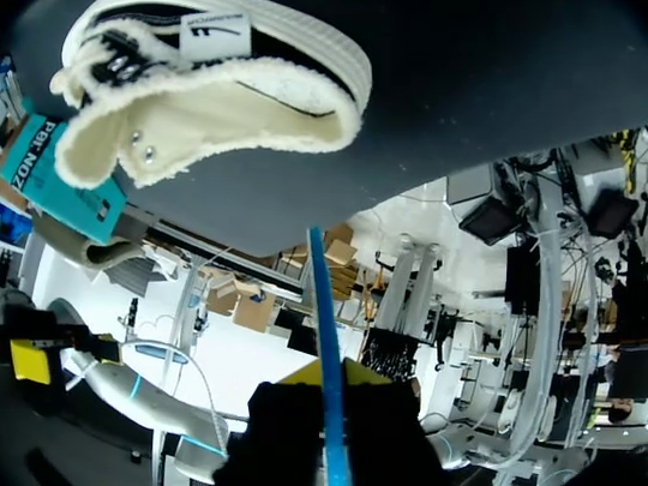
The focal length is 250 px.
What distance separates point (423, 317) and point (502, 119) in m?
1.77

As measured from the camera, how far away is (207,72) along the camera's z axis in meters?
0.08

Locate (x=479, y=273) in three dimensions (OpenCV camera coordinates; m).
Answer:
(1.530, 0.271, 2.134)

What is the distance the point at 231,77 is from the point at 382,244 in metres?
2.25

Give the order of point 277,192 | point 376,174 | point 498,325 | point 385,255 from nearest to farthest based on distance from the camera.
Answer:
point 376,174 < point 277,192 < point 385,255 < point 498,325

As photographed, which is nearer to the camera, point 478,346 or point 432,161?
point 432,161

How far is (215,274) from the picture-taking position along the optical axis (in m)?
1.44

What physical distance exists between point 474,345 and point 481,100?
4.75 m

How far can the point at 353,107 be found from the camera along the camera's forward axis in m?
0.12

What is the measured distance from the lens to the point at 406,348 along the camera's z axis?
1.57 meters

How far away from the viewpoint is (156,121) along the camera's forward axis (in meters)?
0.13

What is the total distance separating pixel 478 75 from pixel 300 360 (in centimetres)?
370.1

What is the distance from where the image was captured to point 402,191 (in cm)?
25.0

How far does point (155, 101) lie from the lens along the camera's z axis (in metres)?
0.12

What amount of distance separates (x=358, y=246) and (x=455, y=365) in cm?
311.0

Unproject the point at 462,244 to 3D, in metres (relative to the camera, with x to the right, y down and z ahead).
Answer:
(1.090, -0.007, 1.776)

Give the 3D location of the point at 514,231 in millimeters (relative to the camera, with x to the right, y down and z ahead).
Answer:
(771, -66, 812)

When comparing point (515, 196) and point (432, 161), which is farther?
point (515, 196)

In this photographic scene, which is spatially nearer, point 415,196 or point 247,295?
point 415,196

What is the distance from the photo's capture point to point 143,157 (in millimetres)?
127

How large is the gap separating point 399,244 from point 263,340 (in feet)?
7.22

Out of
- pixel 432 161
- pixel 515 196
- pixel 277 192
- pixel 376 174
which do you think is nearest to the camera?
pixel 432 161

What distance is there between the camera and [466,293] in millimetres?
2748
